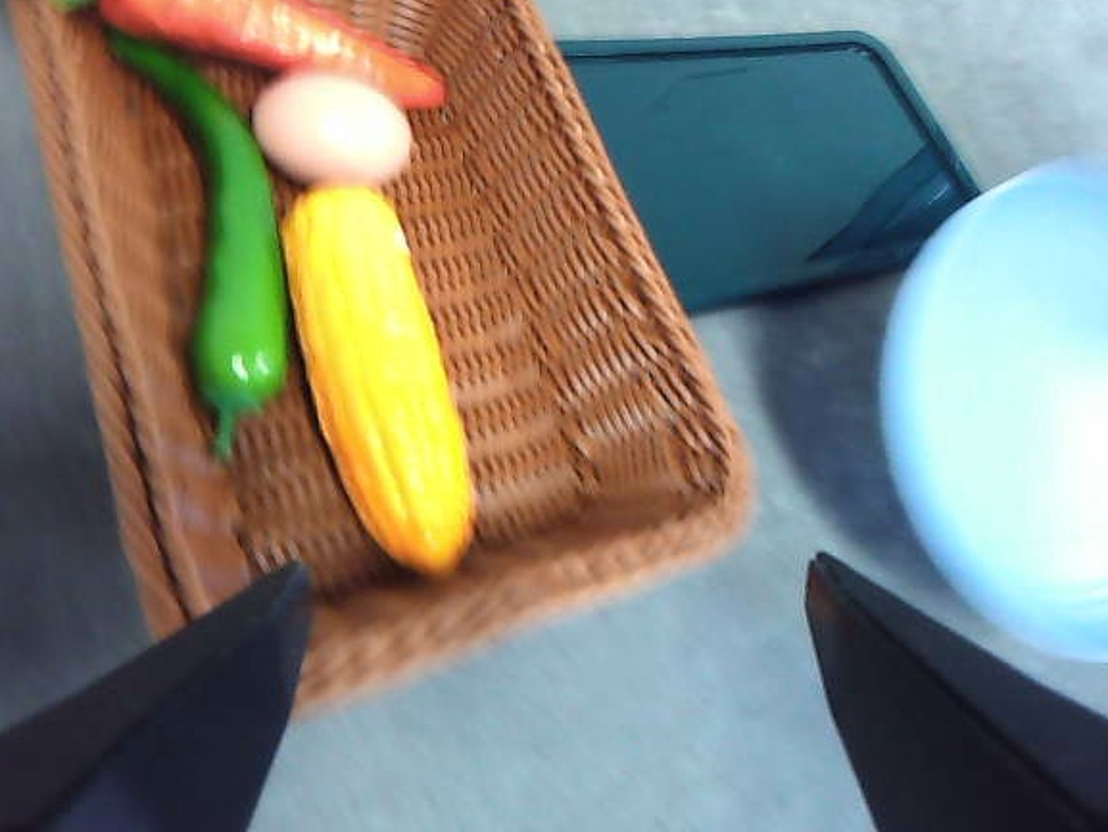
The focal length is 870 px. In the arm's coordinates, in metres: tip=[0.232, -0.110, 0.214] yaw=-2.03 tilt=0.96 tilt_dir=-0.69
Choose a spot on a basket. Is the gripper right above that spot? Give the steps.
Basket: at (605, 410)
Spot straight below the gripper: (379, 778)
Offset right in the picture: about 0.069 m
Offset up in the picture: about 0.129 m
Picture right, in the arm's axes = (cos(yaw), sin(yaw)) = (cos(-2.03), sin(-2.03)) = (-0.443, -0.896)
Picture up, in the arm's axes = (-sin(yaw), cos(yaw)) = (0.896, -0.443)
Move = offset right * picture right + offset up * picture up = 0.069 * (-0.443, -0.896) + 0.129 * (0.896, -0.443) = (0.085, -0.119) m
Goal = tip + move = (0.232, -0.110) + (0.085, -0.119) = (0.317, -0.229) m
Length of the move = sqrt(0.085^2 + (-0.119)^2) = 0.146 m
Lined up (within 0.02 m)? 0.146 >= 0.02, so no
